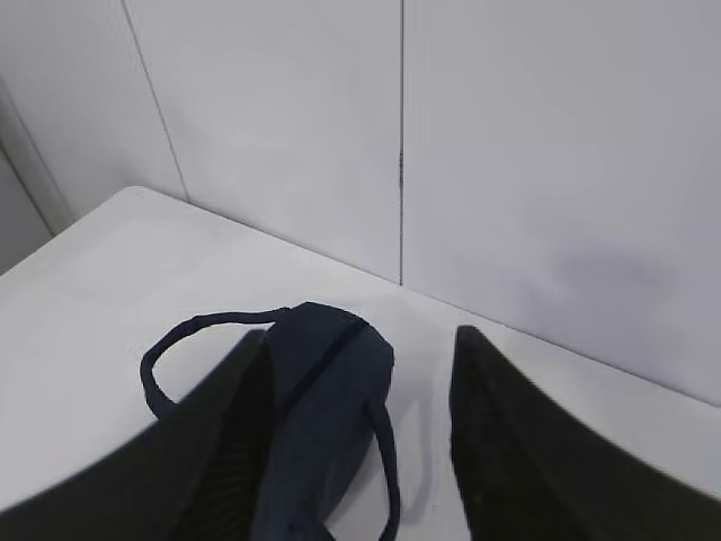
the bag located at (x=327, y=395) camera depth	43.6 centimeters
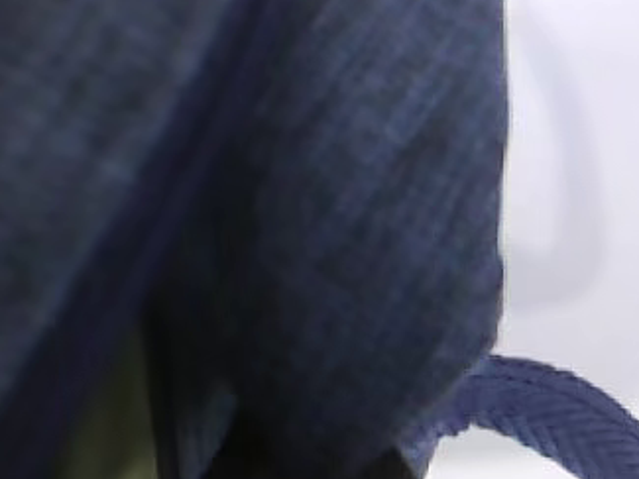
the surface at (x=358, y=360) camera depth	9.9 centimeters
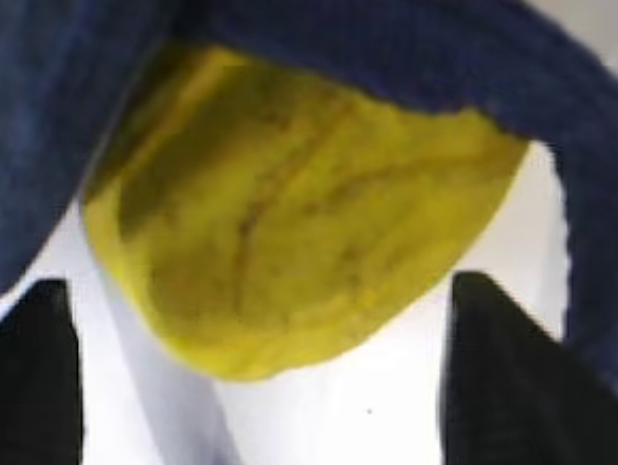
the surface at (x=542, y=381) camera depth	9.5 centimeters
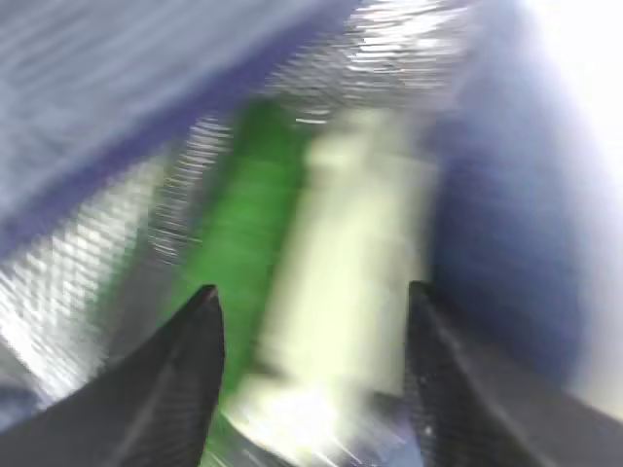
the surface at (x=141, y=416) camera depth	6.7 centimeters
